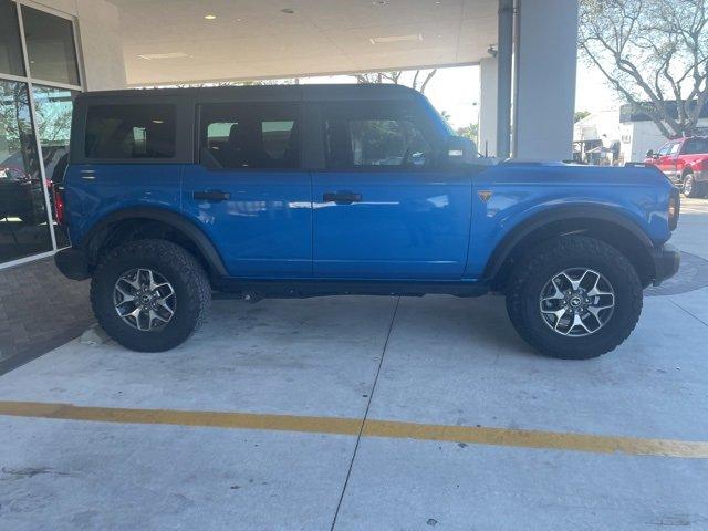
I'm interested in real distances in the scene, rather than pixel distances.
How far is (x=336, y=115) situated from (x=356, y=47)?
1053 cm

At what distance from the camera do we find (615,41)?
987 inches

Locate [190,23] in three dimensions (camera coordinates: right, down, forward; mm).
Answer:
(-3020, -4474, 10570)

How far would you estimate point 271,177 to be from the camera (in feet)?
13.9

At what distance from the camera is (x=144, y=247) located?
4379 millimetres

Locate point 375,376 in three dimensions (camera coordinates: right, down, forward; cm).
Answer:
(15, 77, 395)

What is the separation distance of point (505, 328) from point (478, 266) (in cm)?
99

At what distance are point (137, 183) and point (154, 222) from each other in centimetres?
35

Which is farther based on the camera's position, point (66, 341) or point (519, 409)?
point (66, 341)

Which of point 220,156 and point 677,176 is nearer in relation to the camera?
point 220,156

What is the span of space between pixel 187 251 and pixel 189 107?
1097 millimetres

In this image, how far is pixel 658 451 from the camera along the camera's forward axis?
116 inches

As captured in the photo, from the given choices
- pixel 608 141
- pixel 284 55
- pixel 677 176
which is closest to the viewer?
pixel 284 55

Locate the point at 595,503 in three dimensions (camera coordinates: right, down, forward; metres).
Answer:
(1.08, 1.06, 2.55)

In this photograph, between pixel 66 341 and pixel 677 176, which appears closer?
pixel 66 341

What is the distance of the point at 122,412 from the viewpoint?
3498mm

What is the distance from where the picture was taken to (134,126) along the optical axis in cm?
442

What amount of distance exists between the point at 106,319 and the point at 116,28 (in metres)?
7.14

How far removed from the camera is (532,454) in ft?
9.68

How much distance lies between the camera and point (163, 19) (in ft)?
33.5

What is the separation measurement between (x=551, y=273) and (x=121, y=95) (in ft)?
11.5

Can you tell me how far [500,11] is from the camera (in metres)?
8.44

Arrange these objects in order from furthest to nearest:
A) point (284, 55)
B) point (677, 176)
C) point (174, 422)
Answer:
point (677, 176), point (284, 55), point (174, 422)
